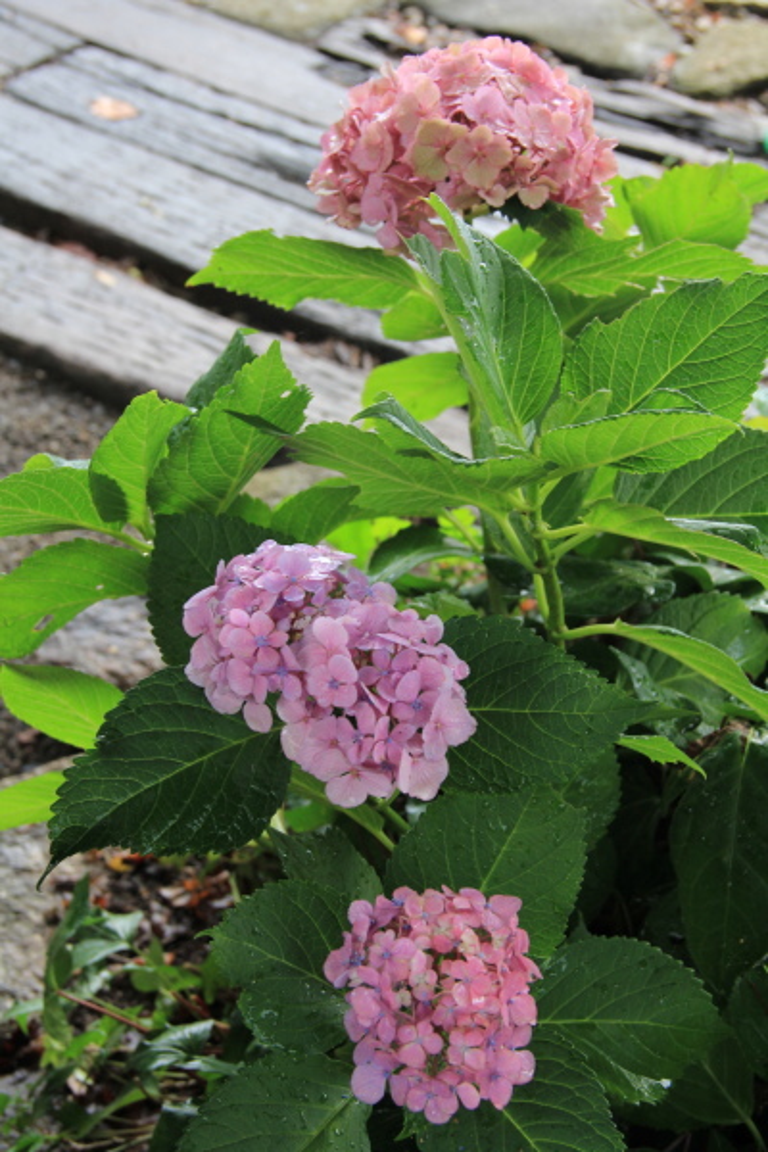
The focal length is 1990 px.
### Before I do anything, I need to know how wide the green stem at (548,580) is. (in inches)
Around 0.4 in

